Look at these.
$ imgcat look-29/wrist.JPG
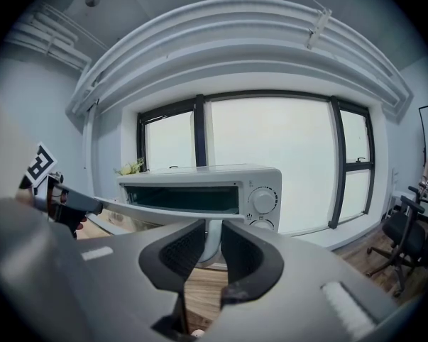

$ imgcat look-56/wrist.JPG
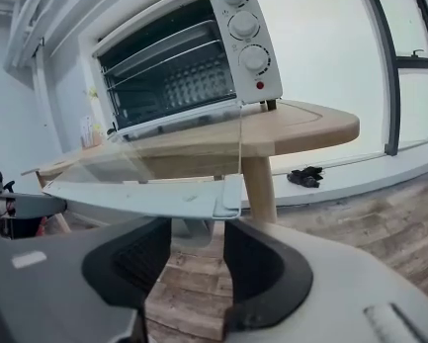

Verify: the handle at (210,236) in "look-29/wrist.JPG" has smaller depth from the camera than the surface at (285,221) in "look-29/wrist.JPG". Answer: yep
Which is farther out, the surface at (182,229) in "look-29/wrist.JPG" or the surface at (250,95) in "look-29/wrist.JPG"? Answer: The more distant is the surface at (250,95) in "look-29/wrist.JPG".
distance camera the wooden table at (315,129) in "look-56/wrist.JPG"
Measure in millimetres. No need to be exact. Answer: Somewhere near 118 mm.
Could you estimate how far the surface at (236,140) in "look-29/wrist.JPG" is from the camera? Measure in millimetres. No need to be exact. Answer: I'd estimate 1084 mm.
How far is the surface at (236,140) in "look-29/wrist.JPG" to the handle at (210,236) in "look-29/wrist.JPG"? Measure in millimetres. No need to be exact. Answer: Just about 1083 mm.
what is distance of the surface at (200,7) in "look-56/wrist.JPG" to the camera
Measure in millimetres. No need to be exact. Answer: It's roughly 180 mm from the lens.
